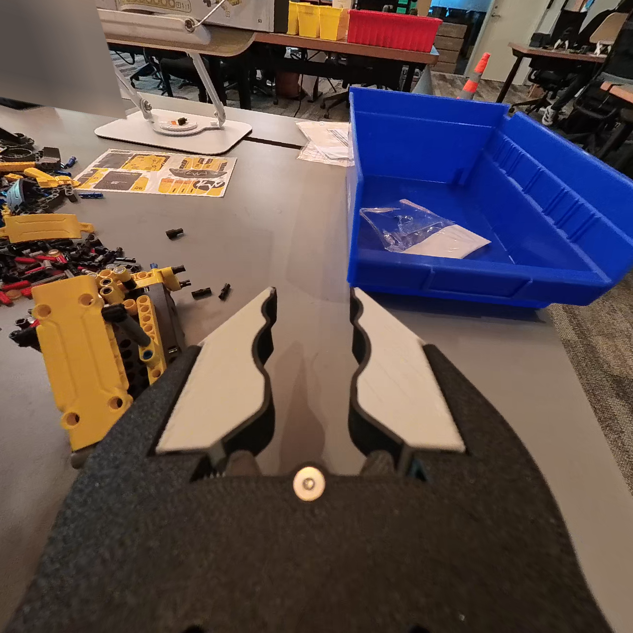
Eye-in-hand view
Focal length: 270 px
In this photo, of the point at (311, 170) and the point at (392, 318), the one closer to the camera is the point at (392, 318).
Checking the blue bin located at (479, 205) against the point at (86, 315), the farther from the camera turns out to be the blue bin located at (479, 205).
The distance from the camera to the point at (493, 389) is 196 mm.
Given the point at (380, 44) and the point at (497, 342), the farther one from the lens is the point at (380, 44).
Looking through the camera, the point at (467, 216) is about 357 mm away.
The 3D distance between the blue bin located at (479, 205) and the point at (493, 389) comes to 289 mm.
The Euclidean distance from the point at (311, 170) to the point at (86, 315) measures 387 mm.
